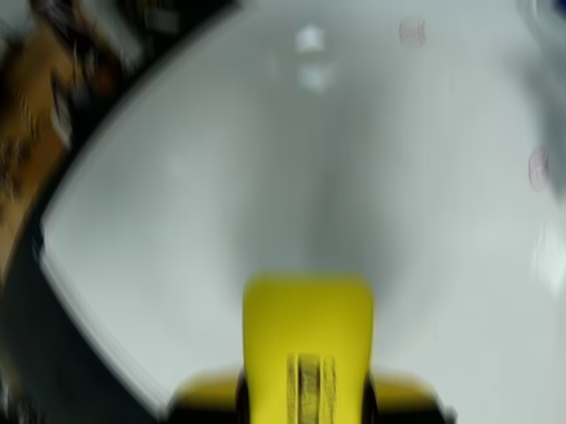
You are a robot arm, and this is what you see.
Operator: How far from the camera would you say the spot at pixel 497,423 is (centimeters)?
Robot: 12.4
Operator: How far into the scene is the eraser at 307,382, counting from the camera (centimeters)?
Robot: 8.0
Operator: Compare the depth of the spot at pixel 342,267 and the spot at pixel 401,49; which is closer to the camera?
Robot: spot at pixel 342,267
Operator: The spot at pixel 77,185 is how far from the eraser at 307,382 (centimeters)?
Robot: 24.2
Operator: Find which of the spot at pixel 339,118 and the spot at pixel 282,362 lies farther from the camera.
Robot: spot at pixel 339,118
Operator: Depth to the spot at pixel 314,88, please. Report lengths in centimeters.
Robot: 19.6
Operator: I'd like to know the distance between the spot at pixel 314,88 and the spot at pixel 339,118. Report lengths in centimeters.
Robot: 3.3
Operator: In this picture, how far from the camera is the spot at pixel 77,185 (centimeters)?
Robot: 20.1
